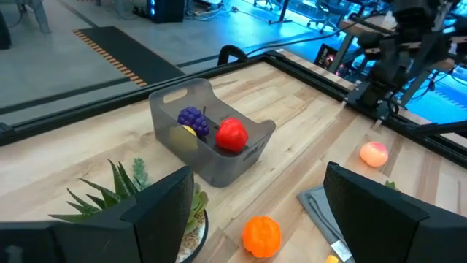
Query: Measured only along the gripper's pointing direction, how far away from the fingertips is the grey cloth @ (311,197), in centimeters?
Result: 23.8
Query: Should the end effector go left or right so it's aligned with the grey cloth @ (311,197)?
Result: right
